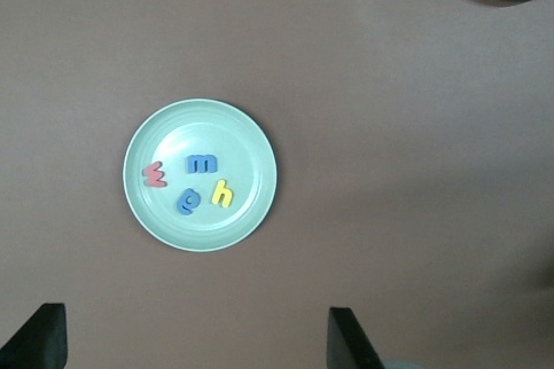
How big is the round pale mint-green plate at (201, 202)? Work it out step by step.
Physical span: about 19.9 cm
Edges: (145, 121), (253, 228)
Apparent span = sqrt((253 - 145)^2 + (228 - 121)^2) = 152 px
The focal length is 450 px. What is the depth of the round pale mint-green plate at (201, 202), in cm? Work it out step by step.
Depth = focal length * physical span / apparent span = 450 * 19.9 / 152 = 58.9 cm
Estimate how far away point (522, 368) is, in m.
0.609
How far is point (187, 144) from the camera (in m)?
0.596
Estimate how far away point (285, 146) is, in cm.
59.6
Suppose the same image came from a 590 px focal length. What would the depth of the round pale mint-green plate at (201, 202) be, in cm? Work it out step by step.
Depth = focal length * physical span / apparent span = 590 * 19.9 / 152 = 77.2 cm
